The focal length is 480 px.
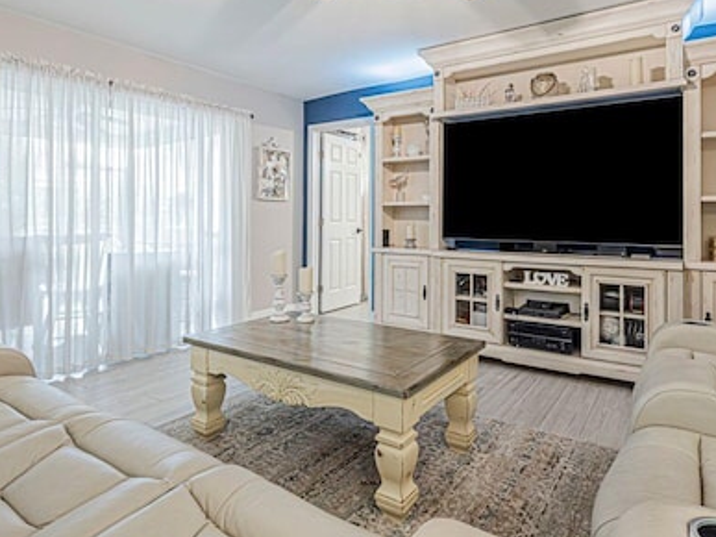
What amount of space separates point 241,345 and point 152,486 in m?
1.16

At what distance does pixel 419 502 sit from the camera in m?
1.97

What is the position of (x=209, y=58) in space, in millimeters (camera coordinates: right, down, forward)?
(-1261, -1818, 3997)

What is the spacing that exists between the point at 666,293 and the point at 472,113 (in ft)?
6.22

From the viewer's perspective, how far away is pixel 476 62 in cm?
359

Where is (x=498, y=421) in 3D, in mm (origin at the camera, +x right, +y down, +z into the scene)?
(784, 824, 2688)

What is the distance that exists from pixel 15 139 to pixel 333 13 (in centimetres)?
225

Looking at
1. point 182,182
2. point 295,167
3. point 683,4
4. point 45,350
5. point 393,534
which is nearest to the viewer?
point 393,534

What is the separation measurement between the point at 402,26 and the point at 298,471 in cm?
290

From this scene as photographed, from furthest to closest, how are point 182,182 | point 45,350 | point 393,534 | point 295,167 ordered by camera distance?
point 295,167, point 182,182, point 45,350, point 393,534

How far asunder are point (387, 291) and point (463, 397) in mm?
2134

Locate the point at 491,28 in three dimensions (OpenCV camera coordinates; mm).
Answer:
(981, -1762, 3283)

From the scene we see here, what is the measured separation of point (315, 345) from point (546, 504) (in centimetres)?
119

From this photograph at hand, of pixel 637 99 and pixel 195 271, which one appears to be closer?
pixel 637 99

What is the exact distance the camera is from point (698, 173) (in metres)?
2.91

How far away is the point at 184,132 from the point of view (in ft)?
13.5

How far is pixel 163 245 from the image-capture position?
4.12 m

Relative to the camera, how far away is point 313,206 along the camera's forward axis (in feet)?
18.3

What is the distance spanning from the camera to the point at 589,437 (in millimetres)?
2473

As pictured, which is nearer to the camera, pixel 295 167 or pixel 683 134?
pixel 683 134

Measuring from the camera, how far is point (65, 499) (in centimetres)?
126

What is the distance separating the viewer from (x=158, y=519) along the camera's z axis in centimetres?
113

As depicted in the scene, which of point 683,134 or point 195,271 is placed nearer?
point 683,134
